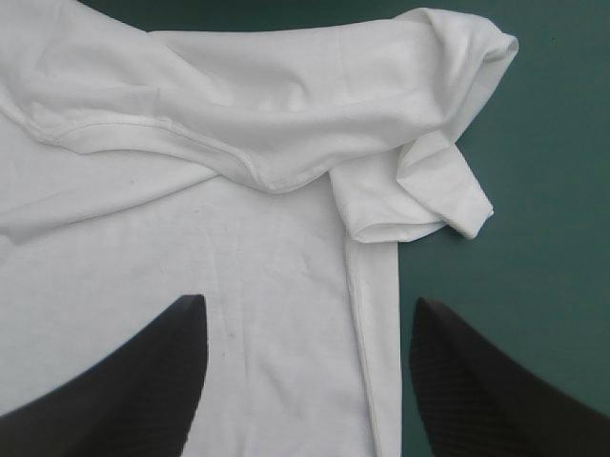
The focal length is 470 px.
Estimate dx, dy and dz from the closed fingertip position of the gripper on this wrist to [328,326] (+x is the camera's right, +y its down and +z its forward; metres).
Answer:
(0.016, 0.051, 0.205)

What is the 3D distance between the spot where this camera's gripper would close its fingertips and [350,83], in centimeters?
20.3

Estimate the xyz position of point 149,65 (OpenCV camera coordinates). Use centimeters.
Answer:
(-11.7, -10.7, 35.8)

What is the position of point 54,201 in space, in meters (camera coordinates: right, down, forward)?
(-0.194, -0.004, 0.369)

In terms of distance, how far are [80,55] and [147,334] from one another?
34.5cm

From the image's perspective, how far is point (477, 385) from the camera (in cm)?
8.2

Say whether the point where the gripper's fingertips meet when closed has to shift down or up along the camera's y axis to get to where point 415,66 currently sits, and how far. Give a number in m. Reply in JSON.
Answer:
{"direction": "up", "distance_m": 0.115}

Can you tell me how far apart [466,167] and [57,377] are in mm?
331

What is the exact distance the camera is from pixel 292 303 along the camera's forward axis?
0.334 meters

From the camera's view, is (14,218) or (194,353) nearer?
(194,353)

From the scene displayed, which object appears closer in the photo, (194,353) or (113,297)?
(194,353)

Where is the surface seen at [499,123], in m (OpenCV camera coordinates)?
(0.136, -0.058, 0.329)

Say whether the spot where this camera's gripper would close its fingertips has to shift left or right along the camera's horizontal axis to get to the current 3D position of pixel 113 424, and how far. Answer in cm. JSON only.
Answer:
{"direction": "left", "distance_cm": 2.8}

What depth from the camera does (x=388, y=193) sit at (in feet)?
1.040

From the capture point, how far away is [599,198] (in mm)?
312

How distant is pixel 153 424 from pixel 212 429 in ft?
0.886

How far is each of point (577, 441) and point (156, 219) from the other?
32.9 cm

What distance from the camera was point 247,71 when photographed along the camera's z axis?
330 mm

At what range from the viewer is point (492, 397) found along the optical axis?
7.6 cm

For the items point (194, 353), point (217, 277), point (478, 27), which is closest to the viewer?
point (194, 353)

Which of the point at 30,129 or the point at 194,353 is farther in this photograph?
the point at 30,129

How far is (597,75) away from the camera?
324 millimetres

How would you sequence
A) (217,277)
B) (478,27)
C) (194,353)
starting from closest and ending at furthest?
(194,353)
(478,27)
(217,277)

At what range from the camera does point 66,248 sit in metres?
0.365

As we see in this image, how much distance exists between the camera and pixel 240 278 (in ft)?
1.123

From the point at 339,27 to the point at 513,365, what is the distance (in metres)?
0.256

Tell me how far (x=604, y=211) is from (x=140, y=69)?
34.2cm
